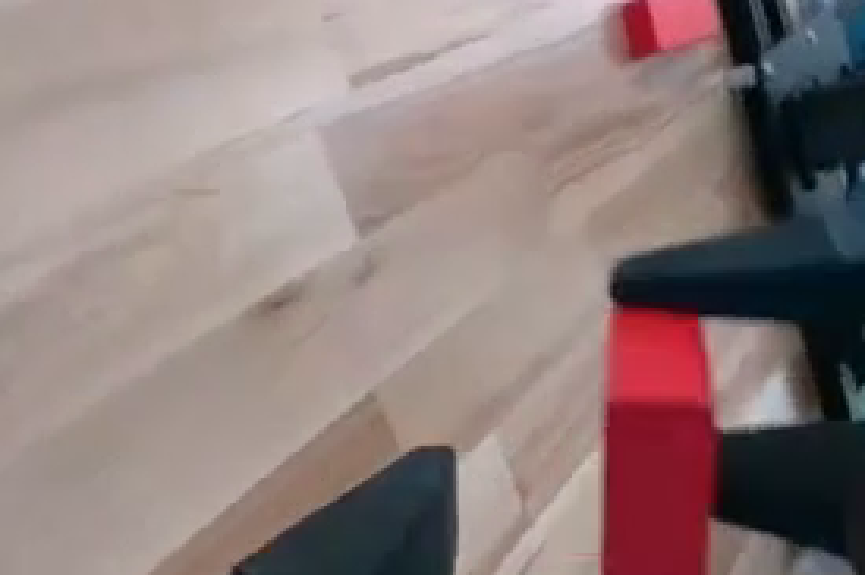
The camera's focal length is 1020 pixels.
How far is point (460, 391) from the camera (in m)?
0.362
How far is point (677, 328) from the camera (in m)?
0.179
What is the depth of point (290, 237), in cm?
30.0
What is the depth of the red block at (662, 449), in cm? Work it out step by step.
Real span ≈ 1.6 cm
Opposite edges: (604, 448), (714, 451)
Span in pixels = √((714 − 604)² + (451 − 448)²) = 110 px
Distance from the camera = focal length × real span / span in pixels = 1020 × 1.6 / 110 = 14.8 cm
